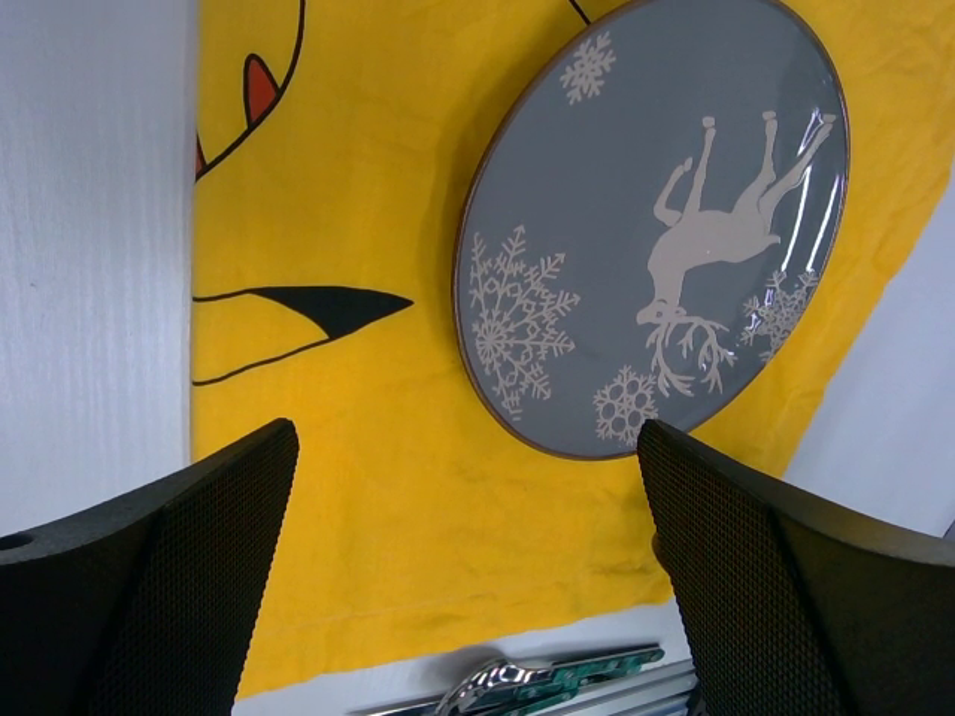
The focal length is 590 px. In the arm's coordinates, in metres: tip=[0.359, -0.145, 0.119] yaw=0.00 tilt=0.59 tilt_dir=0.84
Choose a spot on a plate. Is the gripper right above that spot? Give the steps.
Plate: at (654, 209)
Going straight down, the gripper lands at: (365, 307)
Gap right in the picture ~ 0.133 m
Gap up in the picture ~ 0.029 m
Picture right, in the arm's axes = (cos(yaw), sin(yaw)) = (cos(0.00), sin(0.00)) = (1.000, 0.000)
Picture up, in the arm's axes = (-sin(yaw), cos(yaw)) = (0.000, 1.000)
Move = gap right * picture right + gap up * picture up = 0.133 * (1.000, 0.000) + 0.029 * (0.000, 1.000) = (0.133, 0.029) m
Goal = tip + move = (0.359, -0.145) + (0.133, 0.029) = (0.492, -0.116) m
Length of the move = sqrt(0.133**2 + 0.029**2) = 0.136 m
Lined up (within 0.02 m)? 0.136 >= 0.02, so no
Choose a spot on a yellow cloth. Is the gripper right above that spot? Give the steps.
Yellow cloth: at (436, 536)
Going straight down, the gripper lands at: (365, 307)
Gap right in the picture ~ 0.028 m
Gap up in the picture ~ -0.132 m
Picture right, in the arm's axes = (cos(yaw), sin(yaw)) = (cos(0.00), sin(0.00)) = (1.000, 0.000)
Picture up, in the arm's axes = (-sin(yaw), cos(yaw)) = (0.000, 1.000)
Move = gap right * picture right + gap up * picture up = 0.028 * (1.000, 0.000) + (-0.132) * (0.000, 1.000) = (0.028, -0.132) m
Goal = tip + move = (0.359, -0.145) + (0.028, -0.132) = (0.387, -0.277) m
Length of the move = sqrt(0.028**2 + (-0.132)**2) = 0.135 m
Lined up (within 0.02 m)? 0.135 >= 0.02, so no
